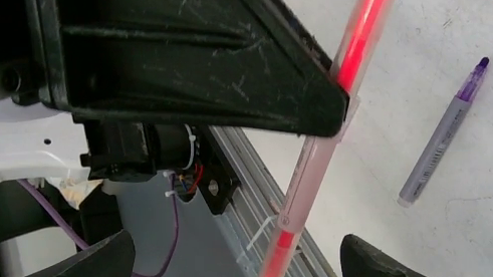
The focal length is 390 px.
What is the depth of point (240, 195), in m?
0.46
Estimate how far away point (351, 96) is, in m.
0.11
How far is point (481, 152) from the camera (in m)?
0.24
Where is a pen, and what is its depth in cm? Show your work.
Location: (459, 106)
Edges: (404, 205), (487, 57)
Span in the image = sqrt((487 - 404)^2 + (205 - 57)^2) = 170 px
Physical span: about 10.8 cm
Depth = focal length * physical span / span in the image = 390 * 10.8 / 170 = 24.8 cm
